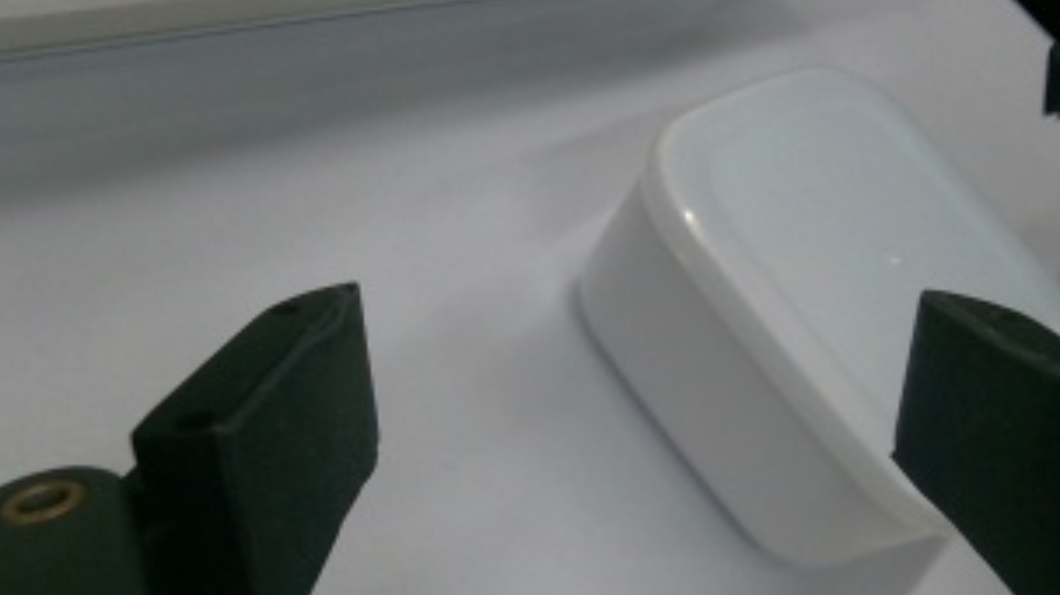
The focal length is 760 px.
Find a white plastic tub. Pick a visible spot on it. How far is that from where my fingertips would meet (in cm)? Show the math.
Where the fingertips would meet: pixel (621, 321), depth ≈ 10.8 cm
White plastic tub: pixel (802, 215), depth ≈ 19.2 cm
Ahead = object depth − fingertip depth = 19.2 − 10.8 = 8.4 cm
Right of the fingertips ≈ 5.0 cm
Down from the fingertips ≈ -3.0 cm
Straight-line distance = √(ahead² + right² + down²) = √(8.4² + 5.0² + (-3.0)²) = 10.2 cm
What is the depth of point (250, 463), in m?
0.074
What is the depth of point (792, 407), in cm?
17.5
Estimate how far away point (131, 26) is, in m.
0.202
